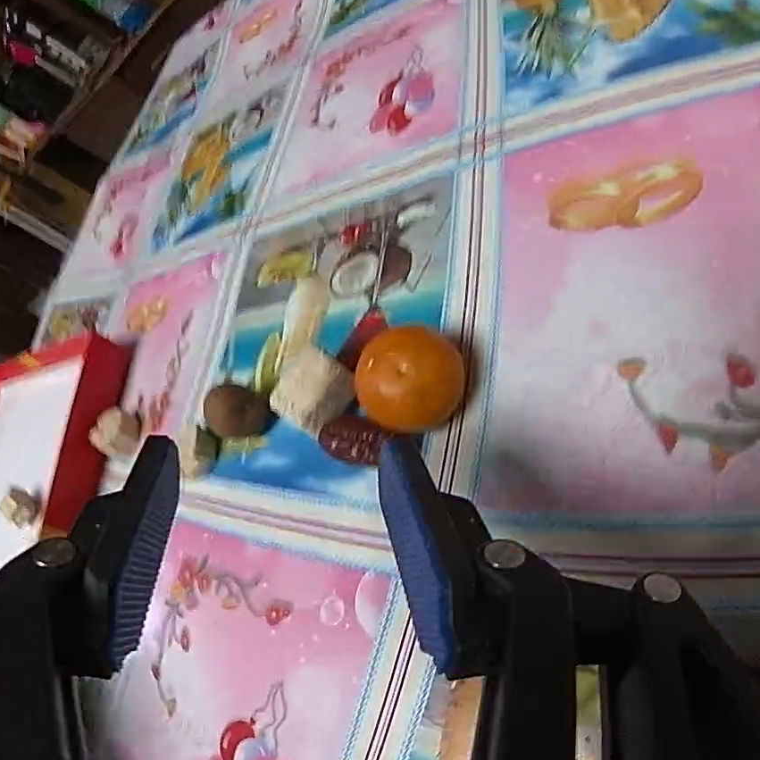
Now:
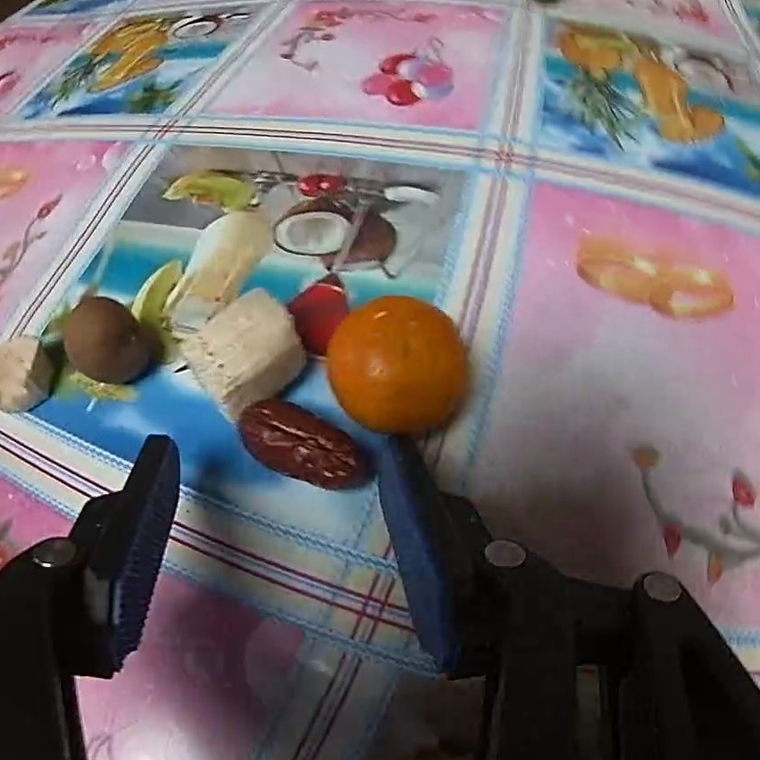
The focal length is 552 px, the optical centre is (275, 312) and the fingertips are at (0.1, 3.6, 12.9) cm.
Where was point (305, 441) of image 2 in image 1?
[357, 441]
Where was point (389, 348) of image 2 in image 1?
[387, 374]
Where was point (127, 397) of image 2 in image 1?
[263, 444]
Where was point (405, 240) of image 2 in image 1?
[417, 255]
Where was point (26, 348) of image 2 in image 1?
[192, 433]
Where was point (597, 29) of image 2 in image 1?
out of view
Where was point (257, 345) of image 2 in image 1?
[311, 383]
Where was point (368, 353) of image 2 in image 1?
[376, 379]
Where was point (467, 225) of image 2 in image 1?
[458, 222]
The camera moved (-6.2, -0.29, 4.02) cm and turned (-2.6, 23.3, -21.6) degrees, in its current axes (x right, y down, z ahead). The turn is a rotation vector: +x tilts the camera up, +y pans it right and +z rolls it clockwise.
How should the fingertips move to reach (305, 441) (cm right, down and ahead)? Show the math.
Same point in image 1: (357, 441)
Lens distortion: small
Without the rotation = (357, 441) rotated by (2.6, -23.3, 21.6) degrees = (83, 398)
Shift in x = 83 - 305 = -222 px
Pixels from centre = 83 - 275 = -192 px
Depth = (focal length · move right - pixels from centre · move ahead) / shift = (552 · (-6.2) - (-192) · 4.02) / (-222) = (-3422.4 - (-771.84)) / (-222) = -2650.56 / (-222) = 11.9 cm
Right of the camera = (x - centre x) · depth / focal length = (305 - 275) · 11.9 / 552 = 0.6 cm
Down from the camera = (y - centre y) · depth / focal length = (441 - 312) · 11.9 / 552 = 2.8 cm
Offset = (right, down, depth) - fingertips = (0.6, 2.8, 11.9) - (0.1, 3.6, 12.9) = (0.5, -0.8, -1.0) cm
Would the fingertips close on that exact spot? maybe
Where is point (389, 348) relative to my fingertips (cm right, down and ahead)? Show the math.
Same point in image 1: (387, 374)
Lens distortion: small
Without the rotation = (387, 374) rotated by (2.6, -23.3, 21.6) degrees = (138, 344)
Shift in x = 138 - 389 = -251 px
Pixels from centre = 138 - 275 = -137 px
Depth = (focal length · move right - pixels from centre · move ahead) / shift = (552 · (-6.2) - (-137) · 4.02) / (-251) = (-3422.4 - (-550.74)) / (-251) = -2871.66 / (-251) = 11.4 cm
Right of the camera = (x - centre x) · depth / focal length = (389 - 275) · 11.4 / 552 = 2.4 cm
Down from the camera = (y - centre y) · depth / focal length = (348 - 312) · 11.4 / 552 = 0.7 cm
Offset = (right, down, depth) - fingertips = (2.4, 0.7, 11.4) - (0.1, 3.6, 12.9) = (2.3, -2.9, -1.5) cm
Would the fingertips close on that exact spot? no
